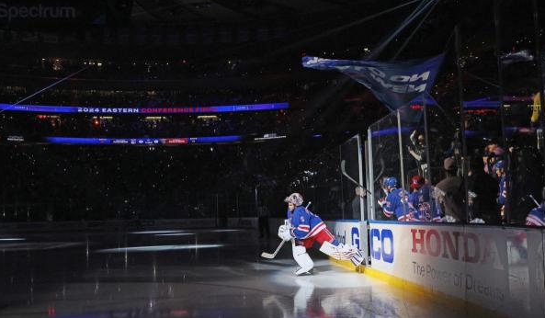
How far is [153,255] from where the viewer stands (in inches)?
684

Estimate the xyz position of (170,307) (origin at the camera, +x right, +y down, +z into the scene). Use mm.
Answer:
(-1345, 1957, 7821)

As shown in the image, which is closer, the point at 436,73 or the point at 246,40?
the point at 436,73

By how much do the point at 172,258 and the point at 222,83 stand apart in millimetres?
35053

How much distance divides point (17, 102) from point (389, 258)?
145ft

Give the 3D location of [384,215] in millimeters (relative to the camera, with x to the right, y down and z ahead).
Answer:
(2004, 1011, 10600)

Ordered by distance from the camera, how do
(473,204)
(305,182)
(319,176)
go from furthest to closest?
(305,182) > (319,176) > (473,204)

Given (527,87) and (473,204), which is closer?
(527,87)

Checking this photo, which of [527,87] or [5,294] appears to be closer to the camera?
[527,87]

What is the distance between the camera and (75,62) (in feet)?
157

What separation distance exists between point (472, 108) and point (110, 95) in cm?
4787

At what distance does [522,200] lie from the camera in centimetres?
595

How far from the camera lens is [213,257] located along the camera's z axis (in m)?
16.2

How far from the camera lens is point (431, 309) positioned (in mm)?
7034

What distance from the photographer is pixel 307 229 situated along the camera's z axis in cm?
1123

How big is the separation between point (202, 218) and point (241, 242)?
60.9 ft

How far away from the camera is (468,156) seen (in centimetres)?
734

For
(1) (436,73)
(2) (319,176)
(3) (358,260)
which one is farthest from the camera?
(2) (319,176)

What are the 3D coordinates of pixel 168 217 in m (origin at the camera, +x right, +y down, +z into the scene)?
(-7.44, 4.18, 42.47)

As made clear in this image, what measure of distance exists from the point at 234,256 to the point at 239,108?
3497 centimetres

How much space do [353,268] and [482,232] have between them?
5786mm

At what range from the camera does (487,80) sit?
8.24 m

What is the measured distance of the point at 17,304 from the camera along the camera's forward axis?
8401 millimetres
